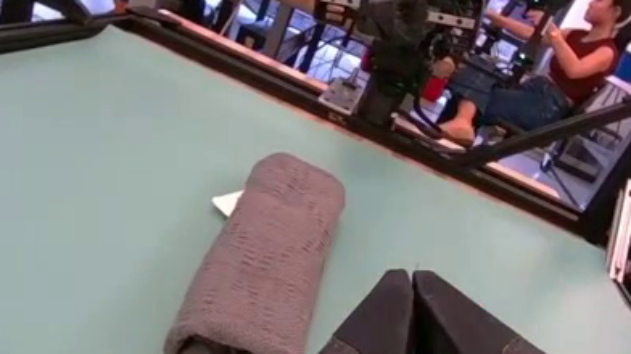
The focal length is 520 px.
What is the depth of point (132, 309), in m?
0.304
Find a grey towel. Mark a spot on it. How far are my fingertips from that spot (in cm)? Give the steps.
Where the fingertips would meet: at (410, 297), depth ~ 11.0 cm
Grey towel: at (237, 337), depth ~ 27.8 cm
Ahead = object depth - fingertip depth = 27.8 - 11.0 = 16.8 cm
Right of the fingertips ~ -7.6 cm
Down from the fingertips ~ 5.1 cm
Total distance = sqrt(ahead**2 + right**2 + down**2) = sqrt(16.8**2 + (-7.6)**2 + 5.1**2) = 19.1 cm
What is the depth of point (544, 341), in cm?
46.7
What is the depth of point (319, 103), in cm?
72.0
